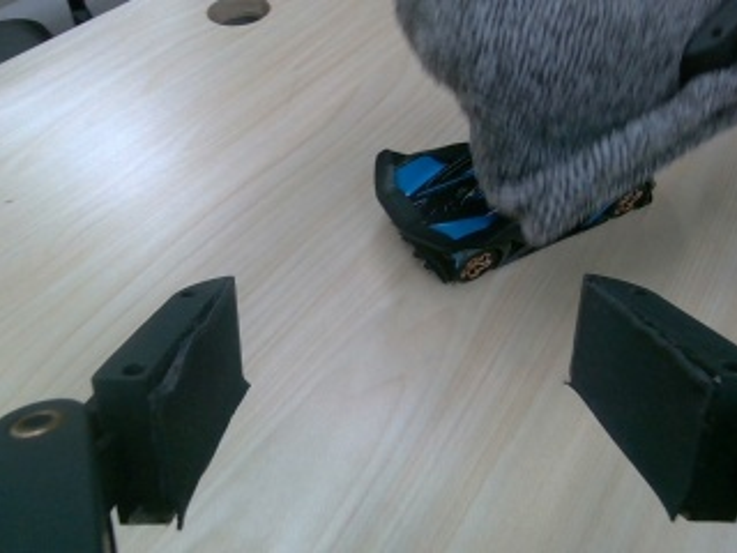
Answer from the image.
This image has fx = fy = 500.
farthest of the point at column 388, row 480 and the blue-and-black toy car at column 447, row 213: the blue-and-black toy car at column 447, row 213
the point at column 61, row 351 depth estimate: 21 cm
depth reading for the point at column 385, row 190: 22 cm
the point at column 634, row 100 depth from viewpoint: 15 cm
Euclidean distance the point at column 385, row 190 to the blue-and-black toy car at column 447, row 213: 3 cm
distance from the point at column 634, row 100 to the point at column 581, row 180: 3 cm
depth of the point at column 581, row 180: 16 cm
